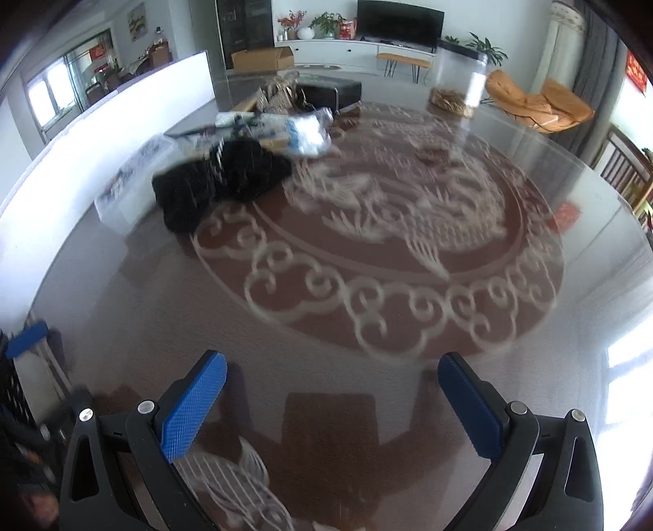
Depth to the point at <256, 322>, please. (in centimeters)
~12.8 centimeters
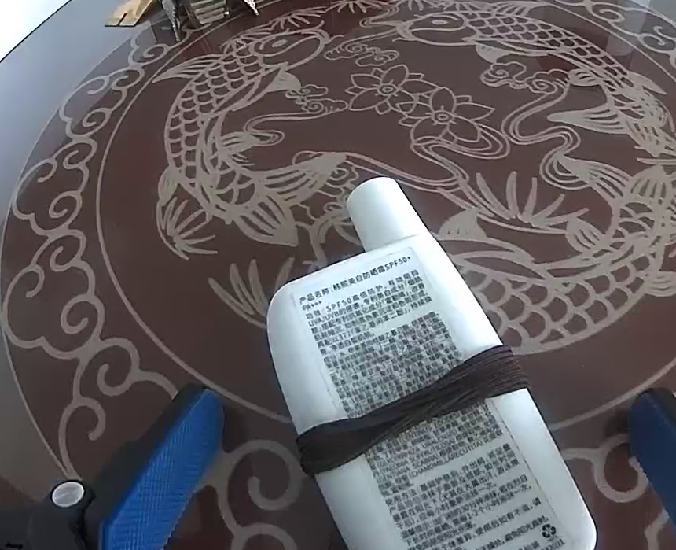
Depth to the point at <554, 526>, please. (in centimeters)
~8.0 centimeters
